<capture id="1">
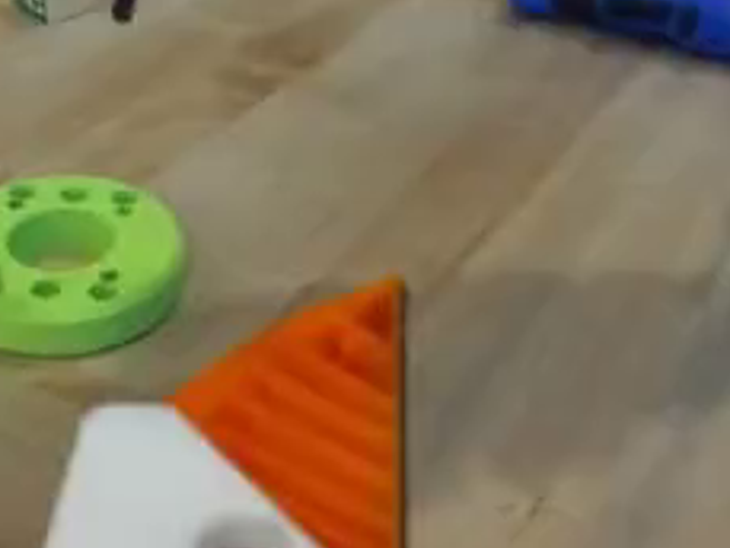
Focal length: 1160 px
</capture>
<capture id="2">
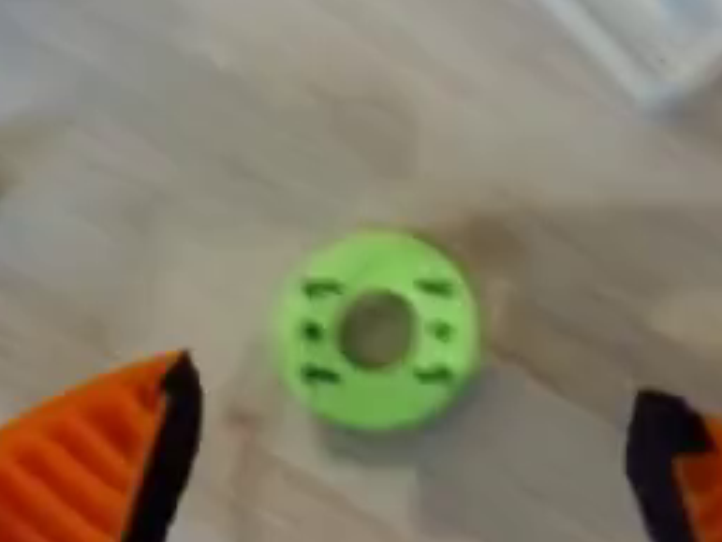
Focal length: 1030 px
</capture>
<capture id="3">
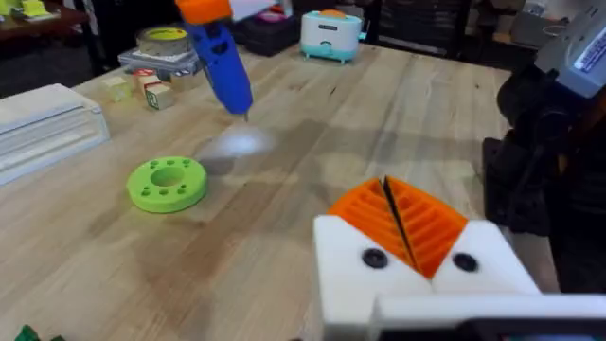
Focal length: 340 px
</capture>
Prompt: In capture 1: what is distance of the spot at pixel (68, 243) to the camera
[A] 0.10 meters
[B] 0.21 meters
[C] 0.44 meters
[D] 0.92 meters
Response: C

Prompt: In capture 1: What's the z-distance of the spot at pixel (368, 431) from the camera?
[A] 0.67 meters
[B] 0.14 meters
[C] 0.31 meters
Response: B

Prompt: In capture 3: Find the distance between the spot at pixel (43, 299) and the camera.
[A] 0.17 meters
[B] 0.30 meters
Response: B

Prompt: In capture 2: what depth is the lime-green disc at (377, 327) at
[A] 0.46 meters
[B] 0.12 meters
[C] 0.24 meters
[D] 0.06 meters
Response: A

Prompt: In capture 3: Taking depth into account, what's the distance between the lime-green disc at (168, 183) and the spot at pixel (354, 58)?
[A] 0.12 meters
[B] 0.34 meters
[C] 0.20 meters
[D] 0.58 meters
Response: D

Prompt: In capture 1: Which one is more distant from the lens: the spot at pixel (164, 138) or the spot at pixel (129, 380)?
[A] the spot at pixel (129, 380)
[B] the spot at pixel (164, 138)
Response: B

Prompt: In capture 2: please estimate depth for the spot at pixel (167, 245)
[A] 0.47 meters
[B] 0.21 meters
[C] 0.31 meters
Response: A

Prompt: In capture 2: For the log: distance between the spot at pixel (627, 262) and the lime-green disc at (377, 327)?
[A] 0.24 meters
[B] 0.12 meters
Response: B

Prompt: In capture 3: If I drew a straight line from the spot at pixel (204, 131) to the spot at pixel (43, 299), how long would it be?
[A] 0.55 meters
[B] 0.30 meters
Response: B

